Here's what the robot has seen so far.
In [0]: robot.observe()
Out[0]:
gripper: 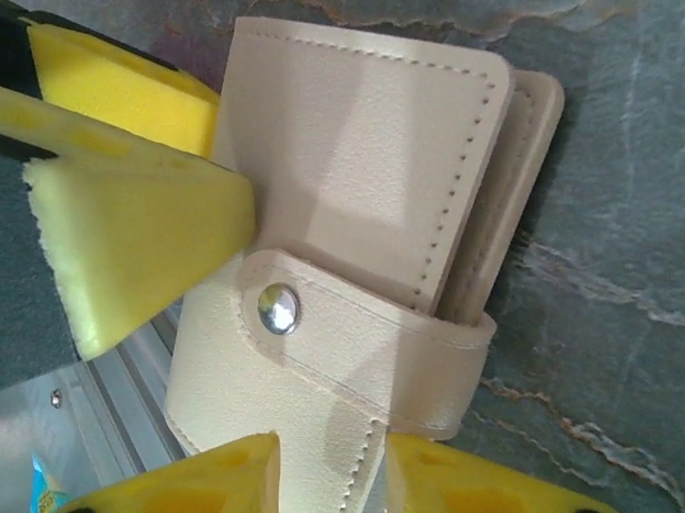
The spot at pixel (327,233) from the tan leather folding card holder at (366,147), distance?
It's about 0.7 in.
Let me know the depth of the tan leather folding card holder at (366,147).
I'd estimate 3.5 in.
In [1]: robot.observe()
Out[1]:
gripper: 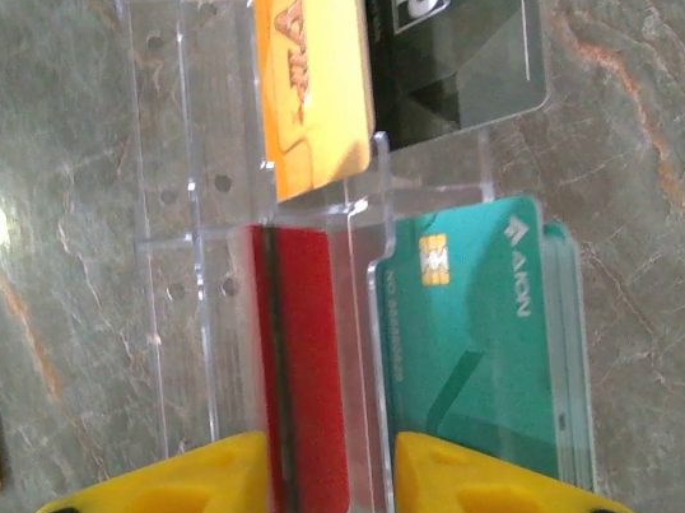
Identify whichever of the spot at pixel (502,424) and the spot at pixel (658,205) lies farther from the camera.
Farther: the spot at pixel (658,205)
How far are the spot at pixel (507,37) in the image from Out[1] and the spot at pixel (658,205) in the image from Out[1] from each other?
My estimate is 6.0 in.
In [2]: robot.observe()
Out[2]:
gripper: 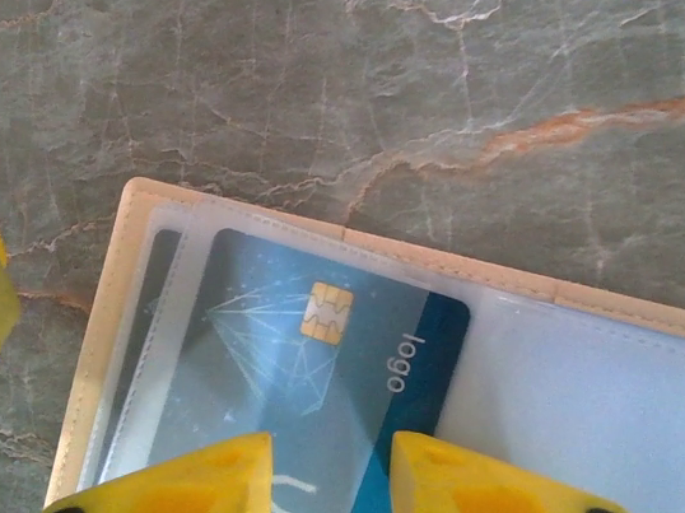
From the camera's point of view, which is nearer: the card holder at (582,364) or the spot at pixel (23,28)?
The closer one is the card holder at (582,364).
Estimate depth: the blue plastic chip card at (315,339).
Approximately 3.9 in.
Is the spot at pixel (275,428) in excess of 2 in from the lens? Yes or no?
Yes
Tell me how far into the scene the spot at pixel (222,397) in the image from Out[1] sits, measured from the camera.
7.7 in from the camera.
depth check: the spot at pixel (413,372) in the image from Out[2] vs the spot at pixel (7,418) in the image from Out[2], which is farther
The farther one is the spot at pixel (7,418) in the image from Out[2].
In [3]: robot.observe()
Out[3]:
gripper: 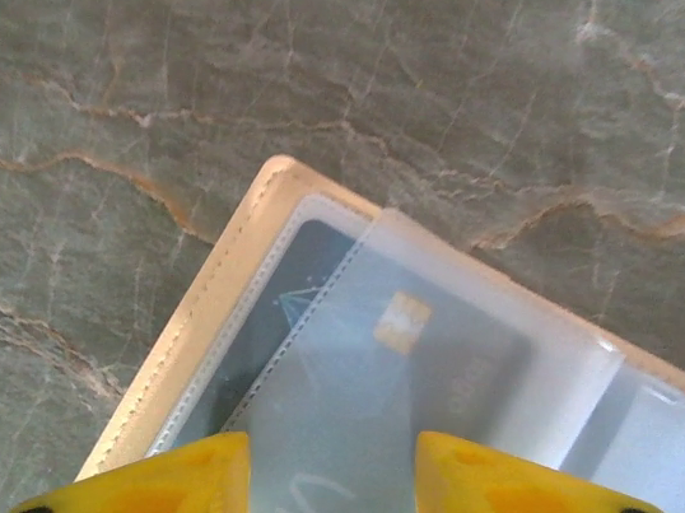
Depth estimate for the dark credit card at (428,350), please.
It's about 3.9 in away.
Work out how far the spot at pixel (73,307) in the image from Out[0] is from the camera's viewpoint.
Depth: 3.1 in.
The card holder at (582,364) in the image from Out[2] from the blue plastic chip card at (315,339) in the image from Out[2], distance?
My estimate is 1.9 in.
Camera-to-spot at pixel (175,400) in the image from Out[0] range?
Depth: 5.1 in.
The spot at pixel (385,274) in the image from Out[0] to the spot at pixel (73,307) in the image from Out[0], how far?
Approximately 2.0 in.
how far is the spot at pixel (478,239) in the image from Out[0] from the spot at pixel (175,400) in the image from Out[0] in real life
~3.6 in
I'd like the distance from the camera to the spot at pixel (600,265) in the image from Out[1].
It's roughly 8.2 in from the lens.
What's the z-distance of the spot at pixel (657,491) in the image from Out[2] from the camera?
Close to 3.1 in.
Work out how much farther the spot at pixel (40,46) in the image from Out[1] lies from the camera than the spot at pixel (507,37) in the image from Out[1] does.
The gap is 3.7 in.
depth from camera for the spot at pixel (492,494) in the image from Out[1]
Estimated at 2.8 in.
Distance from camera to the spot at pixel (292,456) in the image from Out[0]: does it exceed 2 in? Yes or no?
Yes
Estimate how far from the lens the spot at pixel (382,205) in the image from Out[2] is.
4.2 in, roughly.
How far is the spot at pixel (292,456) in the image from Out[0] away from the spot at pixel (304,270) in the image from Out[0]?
1.6 in
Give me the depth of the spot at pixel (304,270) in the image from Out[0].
It's roughly 3.7 in from the lens.
